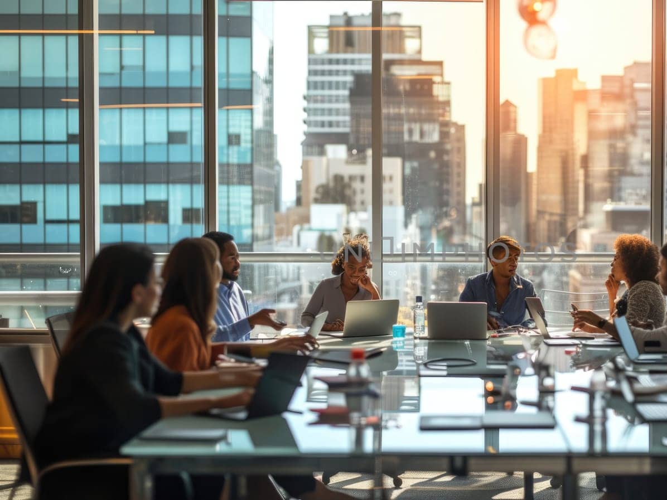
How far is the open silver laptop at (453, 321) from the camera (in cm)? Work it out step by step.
Endpoints: (426, 320), (487, 320)
Physical span ≈ 33.3 cm
Apparent span = 487 - 426 = 61 px
Focal length ≈ 770 px
Depth = focal length · physical span / apparent span = 770 · 33.3 / 61 = 420.3 cm
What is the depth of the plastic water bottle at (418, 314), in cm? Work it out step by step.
Endpoints: (418, 295), (419, 338)
Physical span ≈ 26.1 cm
Apparent span = √((419 - 418)² + (338 - 295)²) = 43 px
Depth = focal length · physical span / apparent span = 770 · 26.1 / 43 = 467.4 cm
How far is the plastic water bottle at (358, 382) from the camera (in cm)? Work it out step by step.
Endpoints: (360, 347), (356, 425)
Physical span ≈ 24.4 cm
Apparent span = √((360 - 356)² + (425 - 347)²) = 78 px
Depth = focal length · physical span / apparent span = 770 · 24.4 / 78 = 240.9 cm
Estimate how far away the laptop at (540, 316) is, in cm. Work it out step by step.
Endpoints: (527, 297), (559, 338)
Physical span ≈ 28.7 cm
Apparent span = √((559 - 527)² + (338 - 297)²) = 52 px
Depth = focal length · physical span / apparent span = 770 · 28.7 / 52 = 425.0 cm
